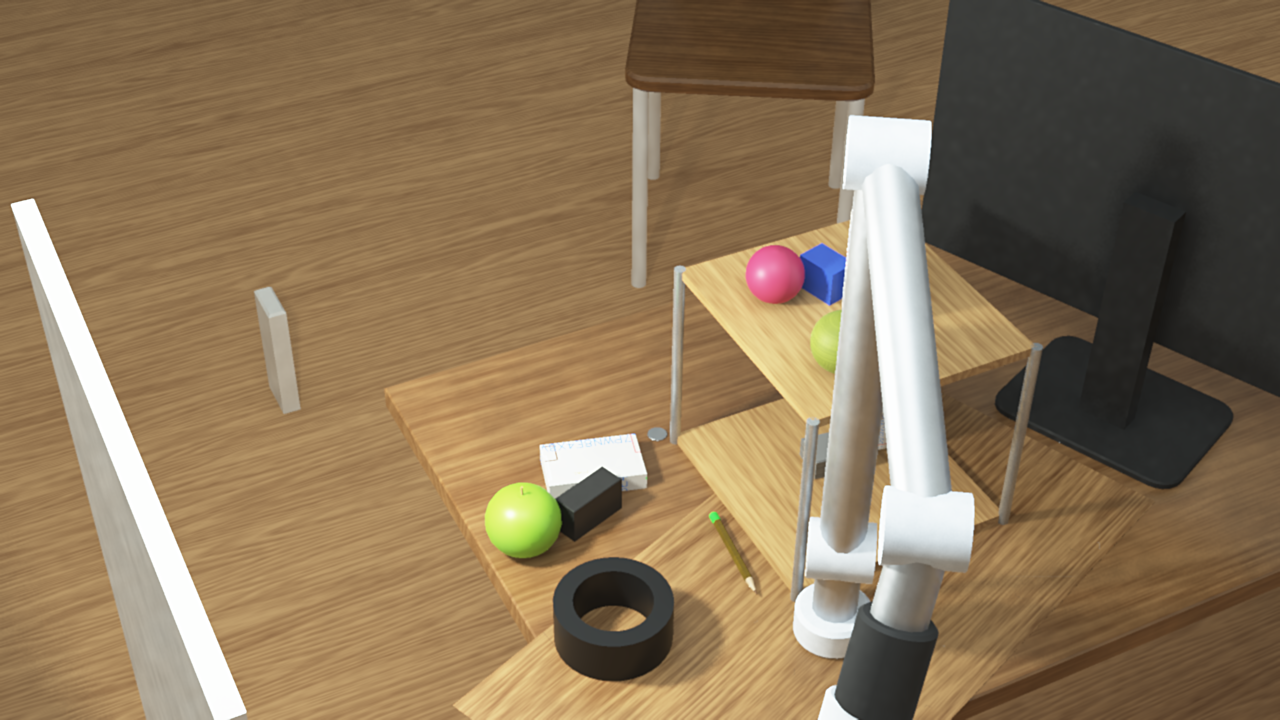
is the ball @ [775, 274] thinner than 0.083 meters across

yes

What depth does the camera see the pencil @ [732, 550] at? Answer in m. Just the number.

1.73

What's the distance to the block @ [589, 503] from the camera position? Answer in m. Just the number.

1.73

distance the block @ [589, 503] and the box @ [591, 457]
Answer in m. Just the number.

0.09

